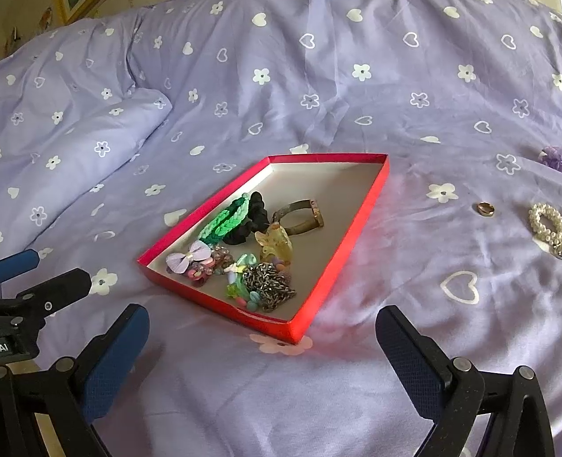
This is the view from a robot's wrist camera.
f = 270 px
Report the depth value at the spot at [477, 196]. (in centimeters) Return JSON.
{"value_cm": 26.7}
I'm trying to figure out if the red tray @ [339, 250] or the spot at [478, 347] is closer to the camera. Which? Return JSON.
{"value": "spot at [478, 347]"}
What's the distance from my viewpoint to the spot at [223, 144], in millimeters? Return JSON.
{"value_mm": 579}
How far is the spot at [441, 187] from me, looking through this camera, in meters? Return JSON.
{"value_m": 0.301}
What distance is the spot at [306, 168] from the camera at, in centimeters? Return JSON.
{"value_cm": 42.3}
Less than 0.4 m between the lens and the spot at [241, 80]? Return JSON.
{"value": false}
